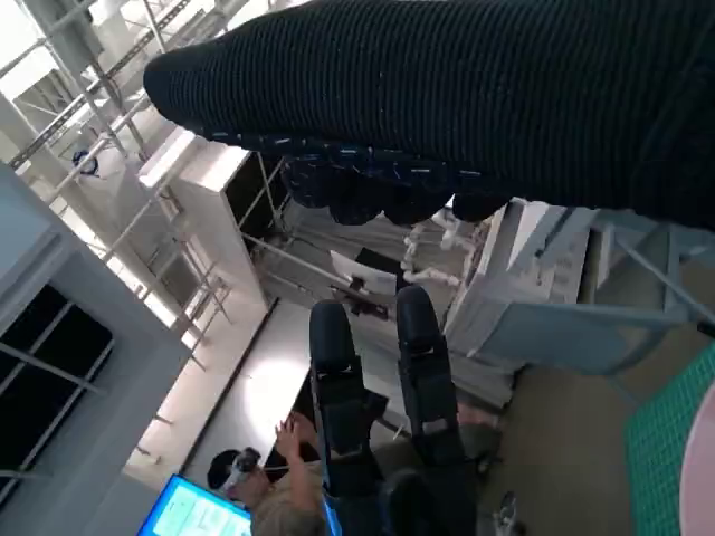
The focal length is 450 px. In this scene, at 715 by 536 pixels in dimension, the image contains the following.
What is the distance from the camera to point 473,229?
384.0 centimetres

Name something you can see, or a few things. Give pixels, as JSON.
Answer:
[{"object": "person", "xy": [275, 491]}]

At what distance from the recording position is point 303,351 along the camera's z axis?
171.34 inches
